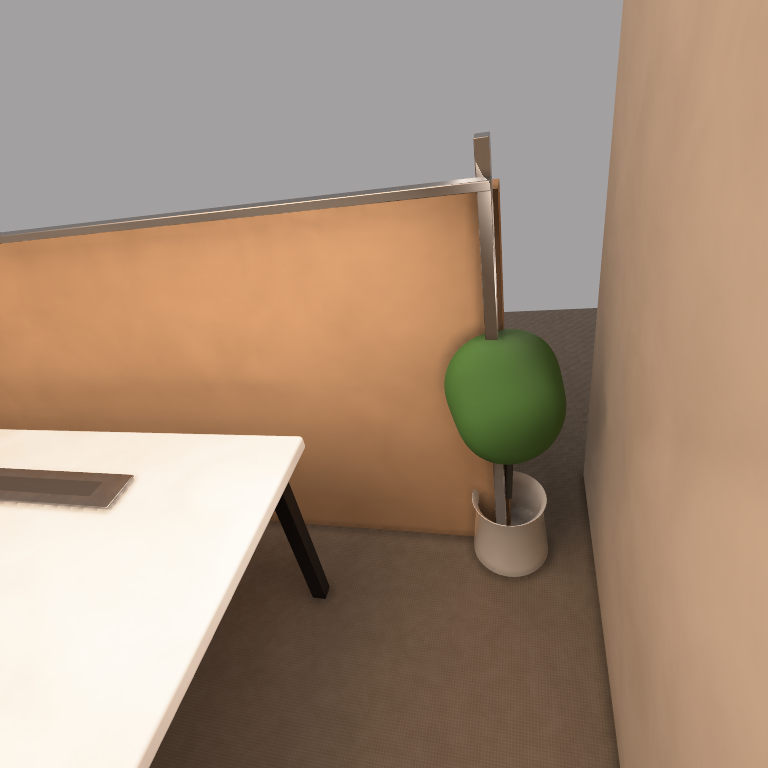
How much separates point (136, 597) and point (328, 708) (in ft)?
2.60

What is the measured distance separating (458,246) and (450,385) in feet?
1.29

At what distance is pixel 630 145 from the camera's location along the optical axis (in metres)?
1.18

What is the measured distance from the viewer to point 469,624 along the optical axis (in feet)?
5.73

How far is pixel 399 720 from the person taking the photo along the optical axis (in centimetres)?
154.1

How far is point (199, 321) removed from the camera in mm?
1676

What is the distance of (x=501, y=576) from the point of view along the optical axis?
6.140ft

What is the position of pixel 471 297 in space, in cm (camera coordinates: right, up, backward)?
(24.5, 24.2, -141.3)

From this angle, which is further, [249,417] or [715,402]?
[249,417]

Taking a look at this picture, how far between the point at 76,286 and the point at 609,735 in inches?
84.46

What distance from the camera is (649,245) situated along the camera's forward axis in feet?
3.29

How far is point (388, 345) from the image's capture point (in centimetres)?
157.0

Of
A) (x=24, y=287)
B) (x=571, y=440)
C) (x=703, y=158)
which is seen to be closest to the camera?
(x=703, y=158)

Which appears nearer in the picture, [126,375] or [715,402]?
[715,402]

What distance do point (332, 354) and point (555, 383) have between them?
0.69 meters

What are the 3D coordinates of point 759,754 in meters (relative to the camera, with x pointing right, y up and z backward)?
(0.400, -0.395, -0.538)

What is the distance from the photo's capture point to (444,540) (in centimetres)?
204.1

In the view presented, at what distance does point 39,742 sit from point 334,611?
3.435 ft

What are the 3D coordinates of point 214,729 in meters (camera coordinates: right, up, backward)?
(-0.539, -1.099, -1.608)

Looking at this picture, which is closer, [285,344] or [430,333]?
[430,333]

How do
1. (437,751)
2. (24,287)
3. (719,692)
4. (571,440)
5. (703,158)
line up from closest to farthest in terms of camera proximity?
(719,692), (703,158), (437,751), (24,287), (571,440)

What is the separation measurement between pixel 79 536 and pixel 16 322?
975 mm

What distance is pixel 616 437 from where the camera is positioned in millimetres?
1384
